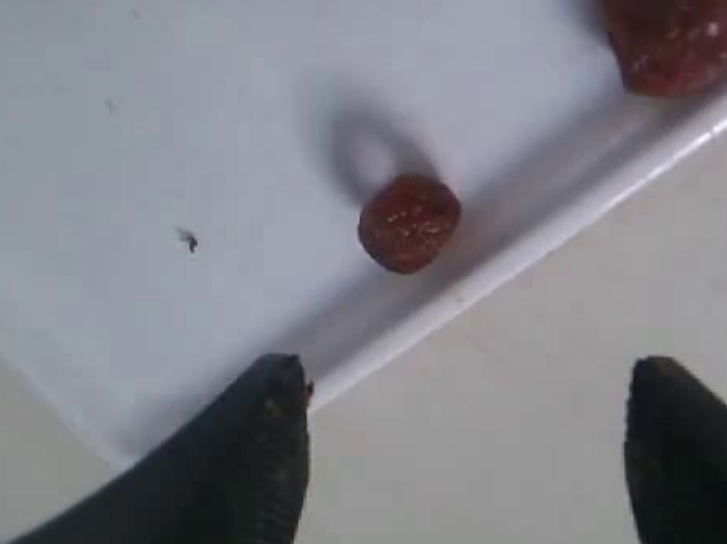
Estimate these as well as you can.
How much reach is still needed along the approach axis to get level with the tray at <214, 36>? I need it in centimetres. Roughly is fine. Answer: 8 cm
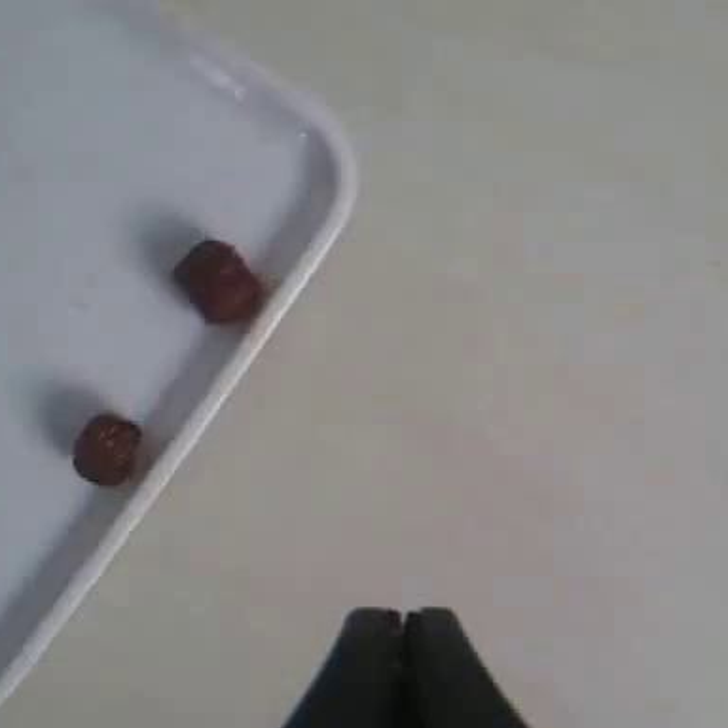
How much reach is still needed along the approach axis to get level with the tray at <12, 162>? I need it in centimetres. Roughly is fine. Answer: 24 cm
